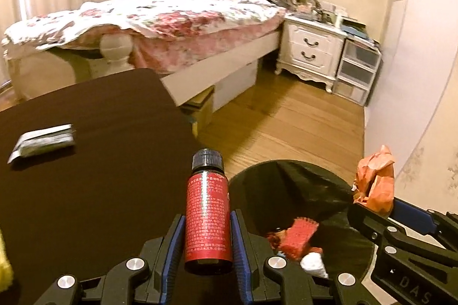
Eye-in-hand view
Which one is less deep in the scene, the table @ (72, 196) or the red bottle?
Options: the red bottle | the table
the red bottle
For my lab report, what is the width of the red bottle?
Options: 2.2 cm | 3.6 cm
2.2 cm
